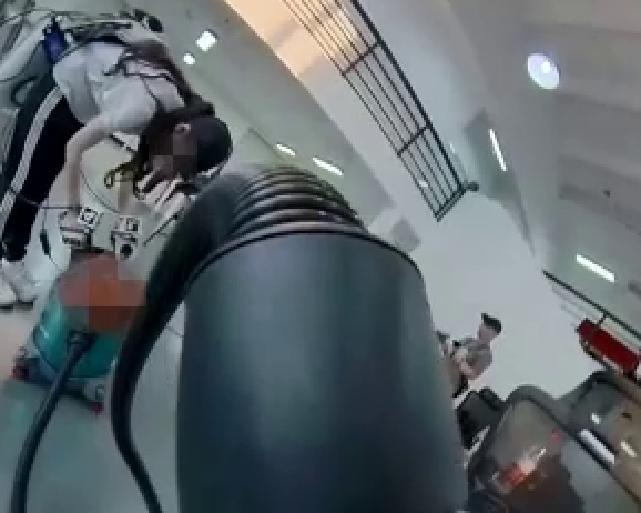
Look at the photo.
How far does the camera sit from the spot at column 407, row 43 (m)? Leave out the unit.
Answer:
4.59
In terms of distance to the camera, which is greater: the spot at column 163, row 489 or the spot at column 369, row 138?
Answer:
spot at column 369, row 138
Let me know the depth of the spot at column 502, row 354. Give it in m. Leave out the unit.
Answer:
3.96
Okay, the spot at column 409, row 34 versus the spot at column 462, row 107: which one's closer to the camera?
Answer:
spot at column 409, row 34
